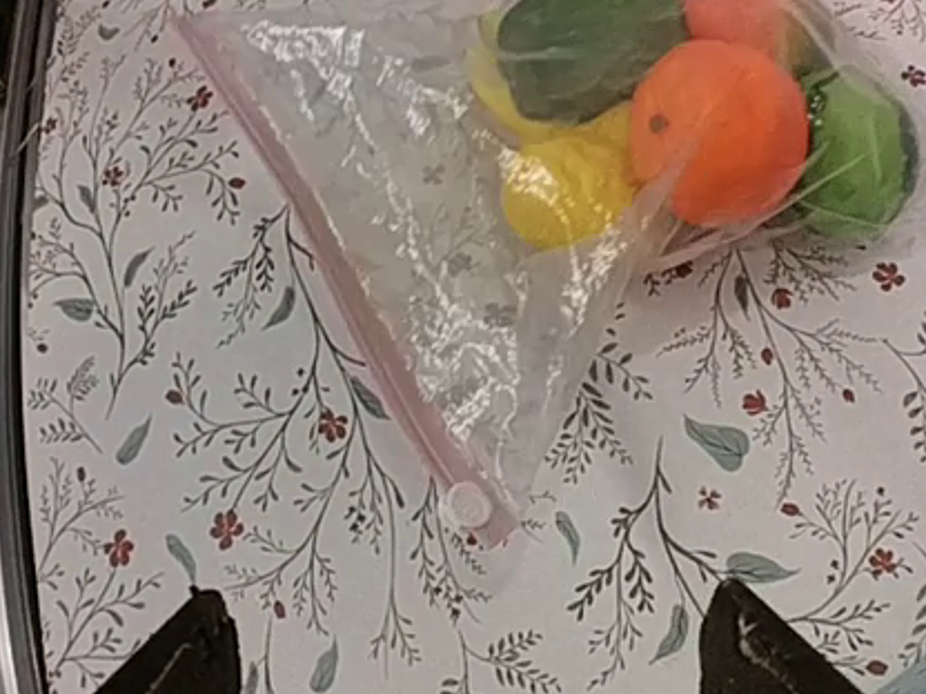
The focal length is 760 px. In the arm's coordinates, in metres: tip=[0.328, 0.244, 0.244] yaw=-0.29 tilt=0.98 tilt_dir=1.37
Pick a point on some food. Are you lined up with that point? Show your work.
Food: pixel (677, 107)
Going straight down, the gripper lands at: (542, 634)
Offset right in the picture ≈ 0.067 m
Offset up in the picture ≈ 0.178 m
Picture right, in the arm's axes = (cos(yaw), sin(yaw)) = (cos(-0.29), sin(-0.29)) = (0.958, -0.286)
Picture up, in the arm's axes = (-sin(yaw), cos(yaw)) = (0.286, 0.958)
Move = offset right · picture right + offset up · picture up = 0.067 · (0.958, -0.286) + 0.178 · (0.286, 0.958) = (0.115, 0.151) m
Goal = tip + move = (0.328, 0.244) + (0.115, 0.151) = (0.443, 0.395) m
Length of the move = √(0.115² + 0.151²) = 0.190 m
Lined up (within 0.02 m)? 0.190 ≥ 0.02, so no
